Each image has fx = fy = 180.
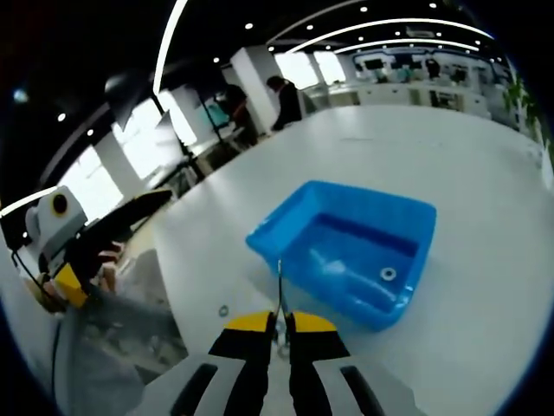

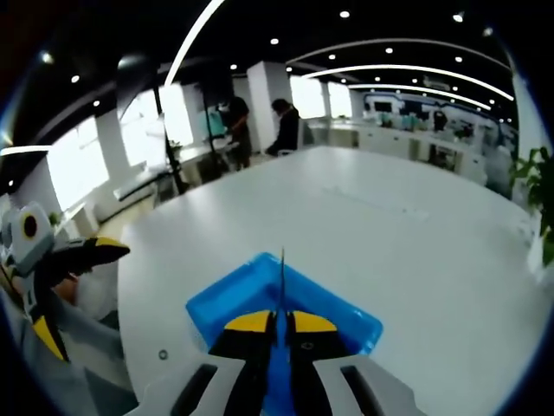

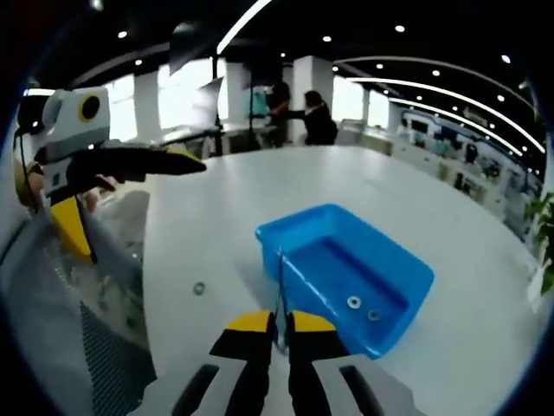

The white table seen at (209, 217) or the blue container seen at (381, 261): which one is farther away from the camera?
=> The white table
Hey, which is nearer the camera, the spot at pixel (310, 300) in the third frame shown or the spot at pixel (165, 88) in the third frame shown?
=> The spot at pixel (310, 300) in the third frame shown
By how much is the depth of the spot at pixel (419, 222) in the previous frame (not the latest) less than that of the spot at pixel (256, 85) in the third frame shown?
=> 43.8 inches
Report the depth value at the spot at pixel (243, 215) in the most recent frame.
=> 12.4 inches
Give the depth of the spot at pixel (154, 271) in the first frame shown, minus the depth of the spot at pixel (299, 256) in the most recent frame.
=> 18.4 inches
